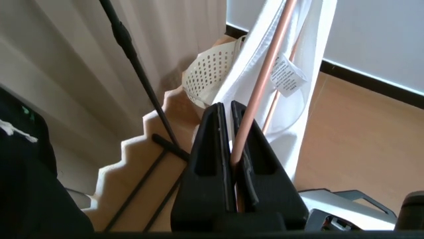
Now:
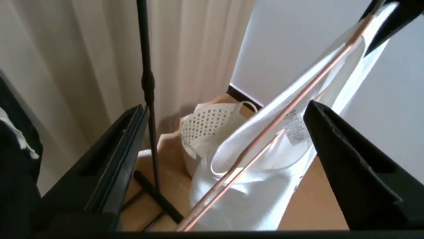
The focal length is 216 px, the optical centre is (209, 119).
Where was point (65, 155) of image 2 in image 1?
[78, 134]
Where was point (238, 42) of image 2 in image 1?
out of view
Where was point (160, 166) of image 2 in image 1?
[175, 125]
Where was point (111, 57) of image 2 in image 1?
[84, 22]
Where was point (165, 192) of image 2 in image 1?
[186, 147]
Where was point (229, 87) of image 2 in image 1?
[227, 28]
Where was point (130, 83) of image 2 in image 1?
[115, 47]
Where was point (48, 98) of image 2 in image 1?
[35, 83]
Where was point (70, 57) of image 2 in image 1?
[37, 32]
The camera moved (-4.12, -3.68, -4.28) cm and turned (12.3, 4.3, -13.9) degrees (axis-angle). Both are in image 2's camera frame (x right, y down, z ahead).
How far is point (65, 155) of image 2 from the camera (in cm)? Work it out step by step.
Same point in image 1: (78, 134)
Lens distortion: small
With the camera's turn undone = (78, 134) rotated by (-12.3, -4.3, 13.9) degrees = (46, 146)
Parallax in x = 46 - 65 = -19 px
Pixels from centre = 46 - 209 = -163 px
Depth = (focal length * move right - pixels from centre * move ahead) / parallax = (216 * (-4.12) - (-163) * (-4.28)) / (-19) = (-889.92 - 697.64) / (-19) = -1587.56 / (-19) = 83.6 cm
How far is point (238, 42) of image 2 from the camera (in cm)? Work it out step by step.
Same point in image 1: out of view, so can't triangulate
Estimated depth ~ 140.5 cm
